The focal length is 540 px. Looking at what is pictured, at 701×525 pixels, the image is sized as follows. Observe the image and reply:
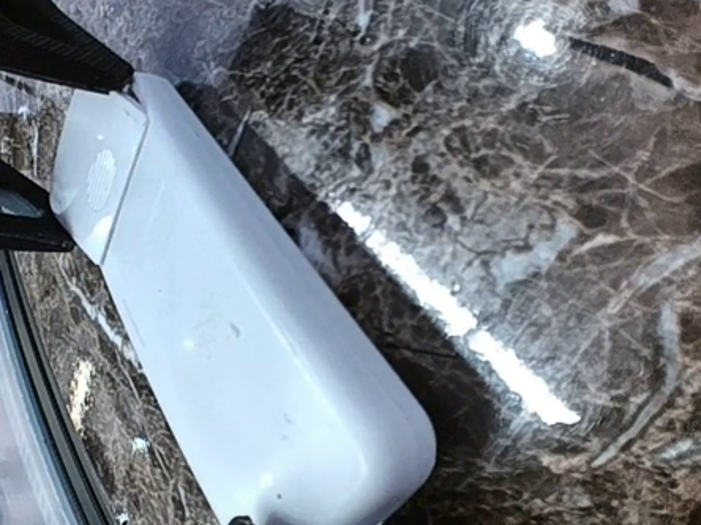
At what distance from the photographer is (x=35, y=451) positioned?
10.88 inches

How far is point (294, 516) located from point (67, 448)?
0.21 metres

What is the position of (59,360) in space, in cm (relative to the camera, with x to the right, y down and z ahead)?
(-14.2, 4.8, 23.5)

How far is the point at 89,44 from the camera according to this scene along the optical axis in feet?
0.41

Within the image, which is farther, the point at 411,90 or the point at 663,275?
the point at 411,90

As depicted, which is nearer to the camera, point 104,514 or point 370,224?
point 370,224

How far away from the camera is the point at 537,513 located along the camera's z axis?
7.6 centimetres

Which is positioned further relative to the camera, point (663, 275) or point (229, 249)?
point (229, 249)

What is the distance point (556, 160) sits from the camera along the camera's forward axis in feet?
0.24

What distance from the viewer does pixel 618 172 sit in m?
0.07

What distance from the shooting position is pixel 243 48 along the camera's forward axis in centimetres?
12.3

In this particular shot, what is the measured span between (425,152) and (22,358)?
1.021 ft

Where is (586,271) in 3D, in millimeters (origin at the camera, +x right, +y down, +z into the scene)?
(33, 1, 72)

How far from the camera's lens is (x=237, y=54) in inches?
4.93

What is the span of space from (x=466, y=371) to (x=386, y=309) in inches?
0.75

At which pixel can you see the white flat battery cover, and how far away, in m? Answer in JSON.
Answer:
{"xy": [100, 177], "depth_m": 0.134}

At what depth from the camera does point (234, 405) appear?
97mm

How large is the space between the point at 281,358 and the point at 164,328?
40 mm
